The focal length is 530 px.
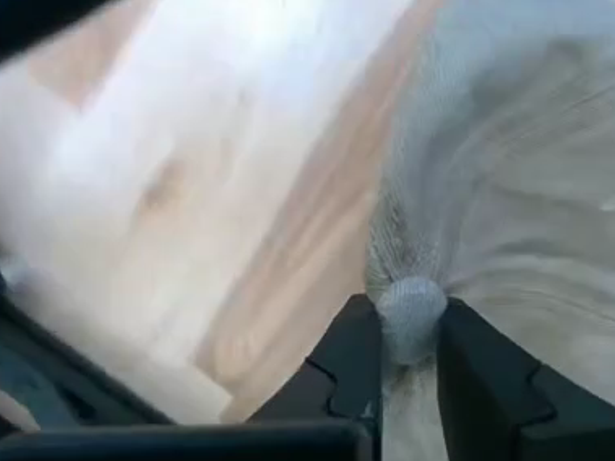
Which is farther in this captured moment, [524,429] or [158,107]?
[158,107]

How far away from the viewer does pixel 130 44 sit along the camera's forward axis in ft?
0.80

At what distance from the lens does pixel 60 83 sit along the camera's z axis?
251 mm

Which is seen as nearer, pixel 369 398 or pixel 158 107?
pixel 369 398

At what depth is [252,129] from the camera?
9.48 inches

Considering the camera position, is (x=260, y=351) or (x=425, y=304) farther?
(x=260, y=351)

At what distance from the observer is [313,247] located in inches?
9.71

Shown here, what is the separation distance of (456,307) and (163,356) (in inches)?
8.05

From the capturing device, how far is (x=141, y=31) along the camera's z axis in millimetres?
240

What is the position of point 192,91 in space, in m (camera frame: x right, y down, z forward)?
(-0.051, -0.062, 0.242)

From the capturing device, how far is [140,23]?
0.787ft

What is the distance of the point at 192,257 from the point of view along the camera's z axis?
25.7cm

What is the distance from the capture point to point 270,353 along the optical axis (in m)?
0.26

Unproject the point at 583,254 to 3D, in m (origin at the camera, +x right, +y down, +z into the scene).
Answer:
(0.127, 0.011, 0.228)

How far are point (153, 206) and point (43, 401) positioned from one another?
10.6cm

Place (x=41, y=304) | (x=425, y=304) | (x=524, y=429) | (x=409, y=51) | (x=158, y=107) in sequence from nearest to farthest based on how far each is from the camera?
(x=524, y=429), (x=425, y=304), (x=409, y=51), (x=158, y=107), (x=41, y=304)

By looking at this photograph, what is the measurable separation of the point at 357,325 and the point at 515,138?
16.1cm

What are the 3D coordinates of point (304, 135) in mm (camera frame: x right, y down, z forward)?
(-1, -43, 238)

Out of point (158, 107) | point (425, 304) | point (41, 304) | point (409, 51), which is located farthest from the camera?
point (41, 304)

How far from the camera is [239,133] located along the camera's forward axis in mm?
242

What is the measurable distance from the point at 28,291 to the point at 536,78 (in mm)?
258

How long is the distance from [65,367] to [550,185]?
0.24 metres
